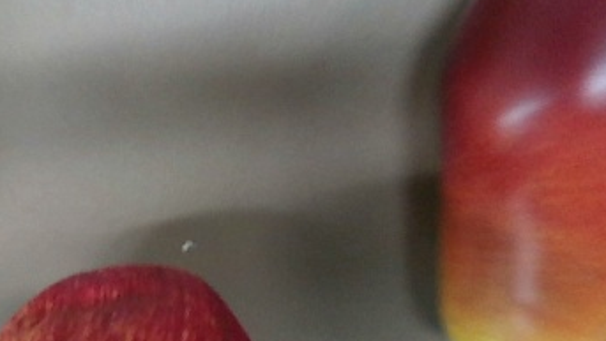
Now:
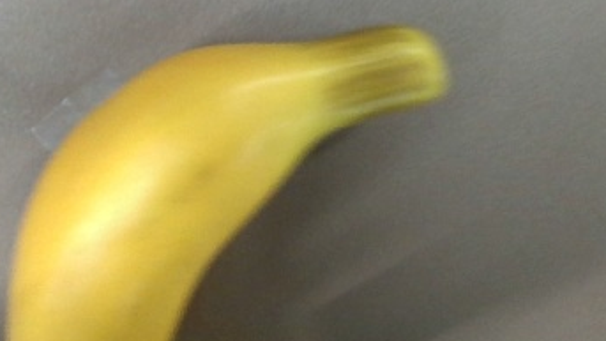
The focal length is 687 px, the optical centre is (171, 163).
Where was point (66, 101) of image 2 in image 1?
out of view
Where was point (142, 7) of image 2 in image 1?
out of view
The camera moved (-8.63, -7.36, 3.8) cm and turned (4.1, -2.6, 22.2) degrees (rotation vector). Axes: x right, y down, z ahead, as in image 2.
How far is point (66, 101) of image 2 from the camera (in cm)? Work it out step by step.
Match in image 1: out of view, so can't triangulate
Depth by eye: about 15.2 cm
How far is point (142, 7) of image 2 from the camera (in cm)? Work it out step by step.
Match in image 1: out of view, so can't triangulate
Depth by eye: about 14.7 cm
